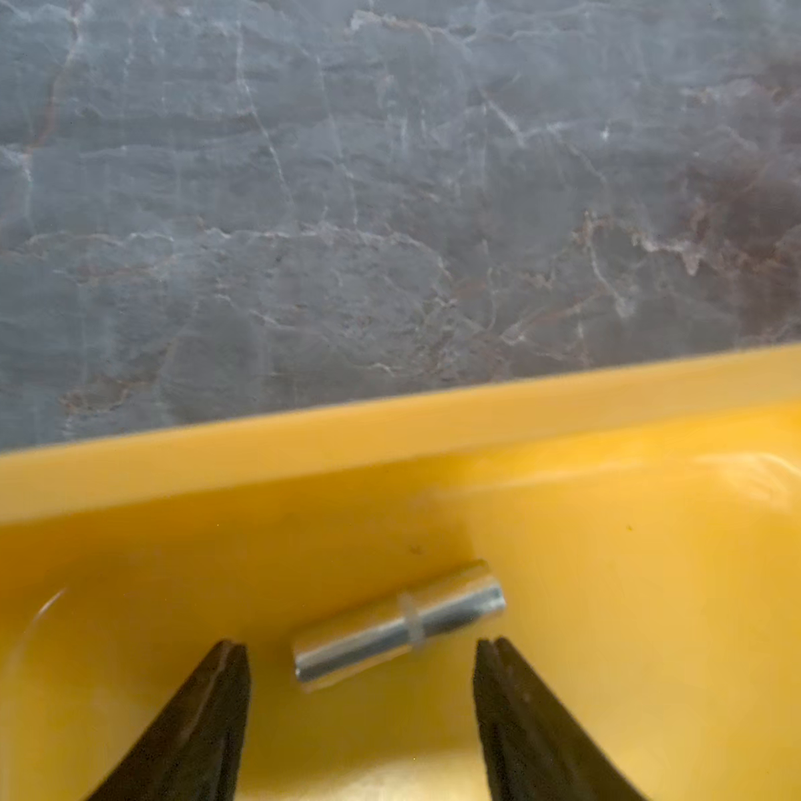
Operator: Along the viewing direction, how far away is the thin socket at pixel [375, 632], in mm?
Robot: 96 mm
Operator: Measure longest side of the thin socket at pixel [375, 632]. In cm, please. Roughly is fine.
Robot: 5 cm
